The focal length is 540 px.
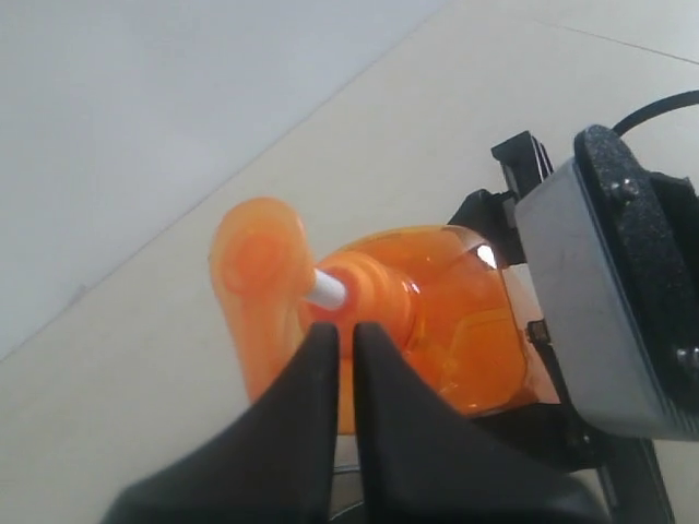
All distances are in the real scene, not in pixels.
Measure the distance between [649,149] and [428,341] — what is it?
0.396 m

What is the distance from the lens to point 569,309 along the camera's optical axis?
13.3 cm

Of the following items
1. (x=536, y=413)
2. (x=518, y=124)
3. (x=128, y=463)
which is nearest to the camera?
(x=536, y=413)

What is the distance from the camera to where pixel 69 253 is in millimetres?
475

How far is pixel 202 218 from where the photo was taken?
1.749 ft

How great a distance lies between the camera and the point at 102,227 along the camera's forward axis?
1.591 ft

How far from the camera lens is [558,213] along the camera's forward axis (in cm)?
13.5

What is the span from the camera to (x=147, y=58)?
17.17 inches

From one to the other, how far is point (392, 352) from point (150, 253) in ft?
1.525

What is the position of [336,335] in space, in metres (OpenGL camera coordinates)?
(-0.002, -0.020, -0.107)

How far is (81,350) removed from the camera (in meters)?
0.469

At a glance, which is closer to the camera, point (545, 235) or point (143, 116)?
point (545, 235)

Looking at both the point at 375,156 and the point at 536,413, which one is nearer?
the point at 536,413

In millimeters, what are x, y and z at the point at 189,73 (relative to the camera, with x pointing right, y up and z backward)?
(-138, 143, -471)

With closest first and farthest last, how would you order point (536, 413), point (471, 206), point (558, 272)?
point (558, 272) < point (536, 413) < point (471, 206)

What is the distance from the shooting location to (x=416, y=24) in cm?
65.5

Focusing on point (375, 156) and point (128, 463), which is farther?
point (375, 156)

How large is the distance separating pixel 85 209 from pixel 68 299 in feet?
0.310

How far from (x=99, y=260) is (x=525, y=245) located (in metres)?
0.452

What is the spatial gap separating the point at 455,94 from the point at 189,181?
0.950 ft

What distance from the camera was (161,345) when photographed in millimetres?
452

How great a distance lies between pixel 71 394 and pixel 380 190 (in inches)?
12.47

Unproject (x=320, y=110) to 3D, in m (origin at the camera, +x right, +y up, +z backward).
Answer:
(-0.030, 0.141, -0.599)
